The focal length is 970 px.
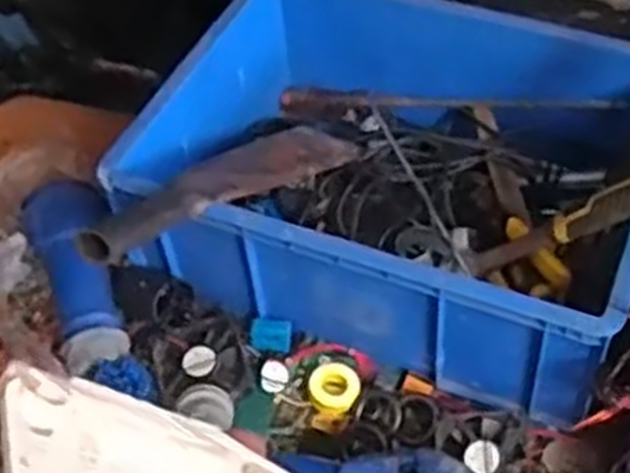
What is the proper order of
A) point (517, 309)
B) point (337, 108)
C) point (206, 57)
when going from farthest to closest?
point (337, 108)
point (206, 57)
point (517, 309)

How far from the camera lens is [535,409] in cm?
89.8

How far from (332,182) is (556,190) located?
24.1 centimetres

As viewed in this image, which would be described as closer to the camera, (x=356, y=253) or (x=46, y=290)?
(x=356, y=253)

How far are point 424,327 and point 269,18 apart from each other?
1.341 feet

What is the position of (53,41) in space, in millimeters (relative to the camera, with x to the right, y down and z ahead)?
(-496, -373, 1925)

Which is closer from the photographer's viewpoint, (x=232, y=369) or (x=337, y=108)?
(x=232, y=369)

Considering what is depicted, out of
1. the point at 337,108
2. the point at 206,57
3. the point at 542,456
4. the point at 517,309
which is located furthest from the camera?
the point at 337,108

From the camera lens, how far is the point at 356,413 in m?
0.904

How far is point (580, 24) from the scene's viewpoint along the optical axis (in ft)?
3.357

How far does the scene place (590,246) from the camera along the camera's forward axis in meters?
0.926

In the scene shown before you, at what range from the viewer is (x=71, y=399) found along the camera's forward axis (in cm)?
21.1

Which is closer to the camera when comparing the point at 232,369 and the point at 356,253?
the point at 356,253

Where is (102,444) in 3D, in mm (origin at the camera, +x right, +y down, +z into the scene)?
(-44, 43, 207)

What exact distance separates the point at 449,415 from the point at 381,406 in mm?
65

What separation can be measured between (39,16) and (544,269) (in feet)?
4.303

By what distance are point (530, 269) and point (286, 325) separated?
24.4cm

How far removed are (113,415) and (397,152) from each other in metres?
0.818

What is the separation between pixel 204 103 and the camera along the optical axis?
1016 mm

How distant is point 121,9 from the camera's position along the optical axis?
1.943m

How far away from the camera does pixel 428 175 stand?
3.353ft

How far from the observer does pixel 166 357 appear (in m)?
0.933

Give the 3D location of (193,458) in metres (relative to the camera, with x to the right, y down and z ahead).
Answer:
(-0.027, 0.050, 0.223)
